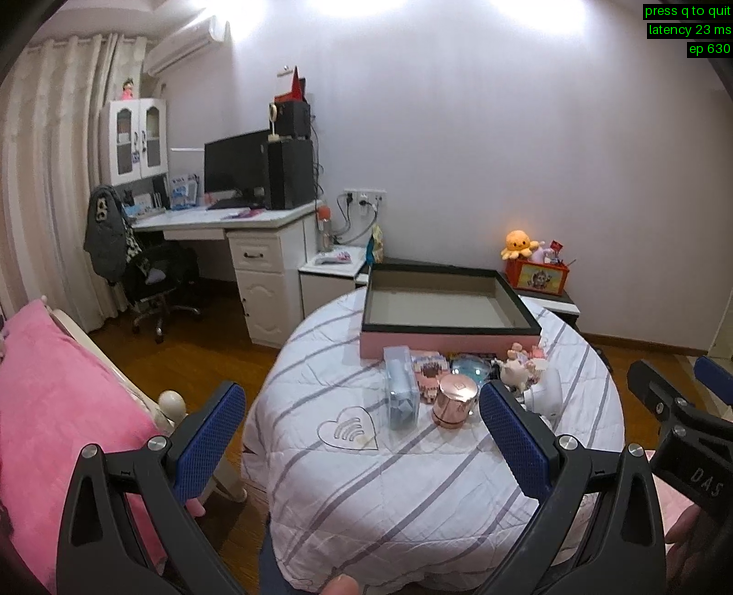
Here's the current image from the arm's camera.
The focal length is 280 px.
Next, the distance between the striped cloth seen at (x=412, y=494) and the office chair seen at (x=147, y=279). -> 1.814 metres
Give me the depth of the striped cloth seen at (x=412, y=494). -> 0.220 metres
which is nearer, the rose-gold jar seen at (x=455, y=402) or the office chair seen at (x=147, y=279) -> The rose-gold jar
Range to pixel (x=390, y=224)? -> 1.566 metres
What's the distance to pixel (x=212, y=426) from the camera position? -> 0.080 metres
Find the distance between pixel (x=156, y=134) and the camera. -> 1.553 metres
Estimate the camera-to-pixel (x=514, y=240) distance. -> 1.268 metres
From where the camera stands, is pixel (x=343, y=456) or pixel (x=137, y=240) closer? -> Pixel (x=343, y=456)
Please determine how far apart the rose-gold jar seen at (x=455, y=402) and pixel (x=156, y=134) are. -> 2.633 metres
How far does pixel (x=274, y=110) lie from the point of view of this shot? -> 1.122 metres
